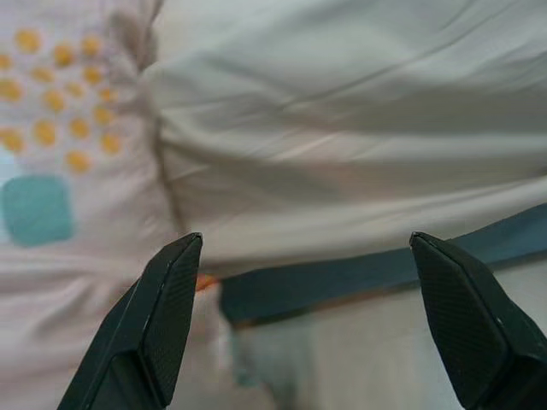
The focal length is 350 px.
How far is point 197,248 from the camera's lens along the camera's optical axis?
0.108m

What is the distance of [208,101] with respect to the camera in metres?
0.199

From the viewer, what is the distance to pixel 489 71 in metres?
0.191

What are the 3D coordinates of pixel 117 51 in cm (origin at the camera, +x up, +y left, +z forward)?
(8.1, 8.5, 18.8)

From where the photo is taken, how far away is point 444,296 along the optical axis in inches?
3.63

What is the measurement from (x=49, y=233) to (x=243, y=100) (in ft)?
0.386

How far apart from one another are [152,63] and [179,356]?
16.9 cm

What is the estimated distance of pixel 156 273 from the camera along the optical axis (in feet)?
0.278

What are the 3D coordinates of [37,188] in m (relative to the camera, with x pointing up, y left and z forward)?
(0.005, 0.099, 0.145)

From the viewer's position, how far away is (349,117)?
8.02 inches

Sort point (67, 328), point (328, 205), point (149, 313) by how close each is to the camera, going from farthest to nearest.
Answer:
point (328, 205)
point (67, 328)
point (149, 313)

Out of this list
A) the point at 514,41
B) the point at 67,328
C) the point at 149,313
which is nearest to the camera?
the point at 149,313

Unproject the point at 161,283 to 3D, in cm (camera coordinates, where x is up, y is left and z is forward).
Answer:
(-1.9, 2.6, 8.1)

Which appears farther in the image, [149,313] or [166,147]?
[166,147]

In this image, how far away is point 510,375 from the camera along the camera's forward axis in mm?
68

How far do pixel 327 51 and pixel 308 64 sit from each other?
0.040ft

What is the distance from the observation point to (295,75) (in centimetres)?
19.1

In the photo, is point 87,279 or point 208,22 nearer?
point 87,279

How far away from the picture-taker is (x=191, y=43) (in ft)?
0.639

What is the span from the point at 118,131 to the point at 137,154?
0.58 inches

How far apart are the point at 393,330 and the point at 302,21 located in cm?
49.4

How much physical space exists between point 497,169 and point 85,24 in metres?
0.272

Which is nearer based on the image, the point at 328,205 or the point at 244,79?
the point at 244,79
